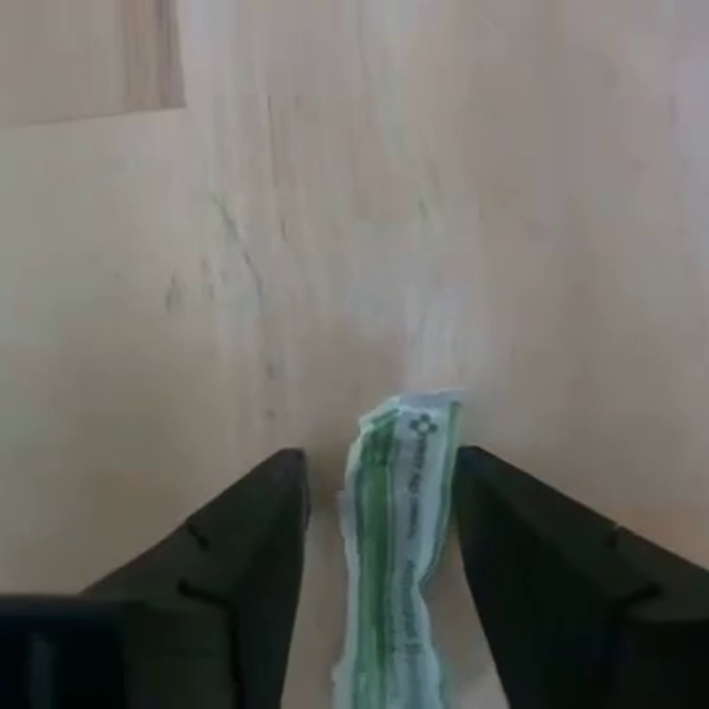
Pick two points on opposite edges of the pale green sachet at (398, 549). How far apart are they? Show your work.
Real size ≈ 1.6 cm
Edges: (344, 547), (439, 552)
Size in pixels = √((439 − 344)² + (552 − 547)²) = 95 px
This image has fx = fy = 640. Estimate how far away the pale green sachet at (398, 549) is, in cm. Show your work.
Distance from the camera = focal length × real size / size in pixels = 640 × 1.6 / 95 = 10.8 cm
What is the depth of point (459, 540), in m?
0.105
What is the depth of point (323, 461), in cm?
10.6
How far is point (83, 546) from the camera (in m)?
0.104
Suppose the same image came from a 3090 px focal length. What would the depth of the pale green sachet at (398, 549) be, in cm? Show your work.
Distance from the camera = focal length × real size / size in pixels = 3090 × 1.6 / 95 = 52.0 cm
